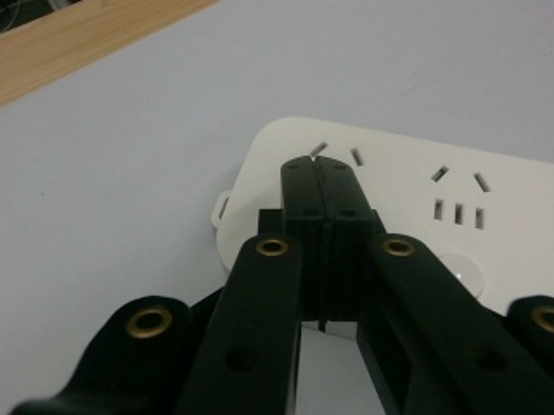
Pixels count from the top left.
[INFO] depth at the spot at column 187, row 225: 15.3 cm
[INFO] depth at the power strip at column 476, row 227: 11.7 cm
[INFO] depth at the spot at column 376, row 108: 18.1 cm
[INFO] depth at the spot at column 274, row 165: 12.8 cm
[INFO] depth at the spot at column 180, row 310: 6.5 cm
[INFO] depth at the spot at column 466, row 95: 18.3 cm
